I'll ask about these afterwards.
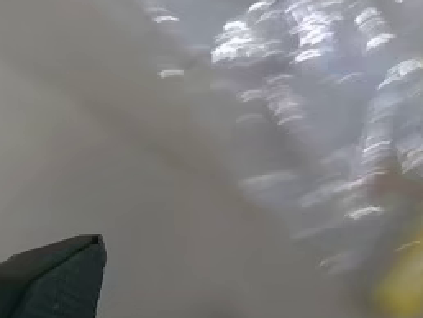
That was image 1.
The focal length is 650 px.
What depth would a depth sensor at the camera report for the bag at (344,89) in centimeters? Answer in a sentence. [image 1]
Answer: The bag at (344,89) sits 16 cm from the camera.
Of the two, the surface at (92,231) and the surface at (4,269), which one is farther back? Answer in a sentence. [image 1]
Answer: Of the surface at (92,231) and the surface at (4,269), the more distant from the viewpoint is the surface at (92,231).
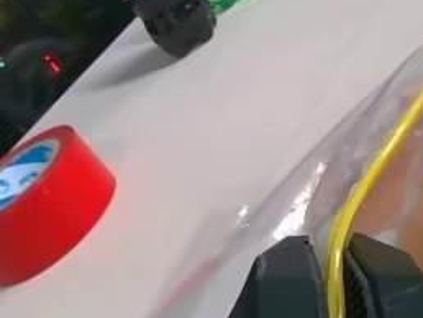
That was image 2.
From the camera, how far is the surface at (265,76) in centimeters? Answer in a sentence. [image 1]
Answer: Measured from the camera, the surface at (265,76) is 15 cm away.
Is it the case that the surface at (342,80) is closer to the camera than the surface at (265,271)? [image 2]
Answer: No
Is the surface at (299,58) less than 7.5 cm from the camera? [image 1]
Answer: No
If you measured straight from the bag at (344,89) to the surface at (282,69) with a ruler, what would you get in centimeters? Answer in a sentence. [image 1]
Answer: The direct distance between the bag at (344,89) and the surface at (282,69) works out to 2 cm.
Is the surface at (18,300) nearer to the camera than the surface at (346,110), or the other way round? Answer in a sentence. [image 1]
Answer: Of the surface at (346,110) and the surface at (18,300), the camera is closer to the surface at (18,300).
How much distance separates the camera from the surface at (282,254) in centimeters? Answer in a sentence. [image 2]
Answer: The distance from the camera to the surface at (282,254) is 8 cm.
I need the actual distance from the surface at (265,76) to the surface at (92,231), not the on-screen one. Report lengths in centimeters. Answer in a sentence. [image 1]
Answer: Taking depth into account, the surface at (265,76) and the surface at (92,231) are 6 cm apart.
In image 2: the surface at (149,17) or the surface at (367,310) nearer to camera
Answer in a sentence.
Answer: Between the surface at (149,17) and the surface at (367,310), the one that comes first in depth is the surface at (367,310).
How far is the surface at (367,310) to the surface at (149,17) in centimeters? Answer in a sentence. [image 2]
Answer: The segment joining the surface at (367,310) and the surface at (149,17) has a length of 49 cm.
